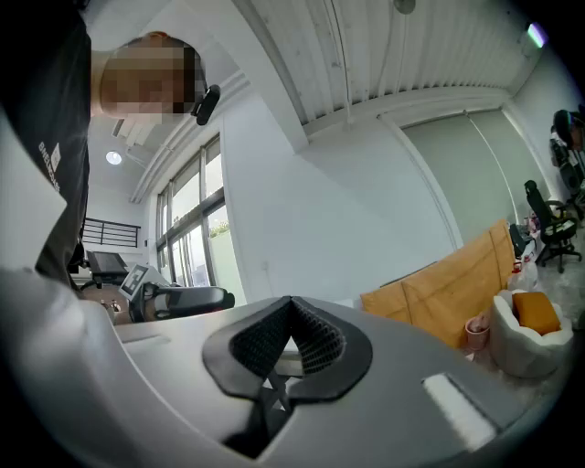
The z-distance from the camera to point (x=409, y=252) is 1.0 m.
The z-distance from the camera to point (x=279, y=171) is 1.6 m.
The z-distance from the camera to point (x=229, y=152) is 2.0 m.
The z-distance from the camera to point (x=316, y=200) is 1.4 m.
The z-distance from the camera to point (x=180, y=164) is 3.2 m.
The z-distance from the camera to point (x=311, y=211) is 1.4 m.
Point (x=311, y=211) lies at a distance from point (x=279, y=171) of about 0.7 m.
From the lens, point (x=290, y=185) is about 1.5 m away.
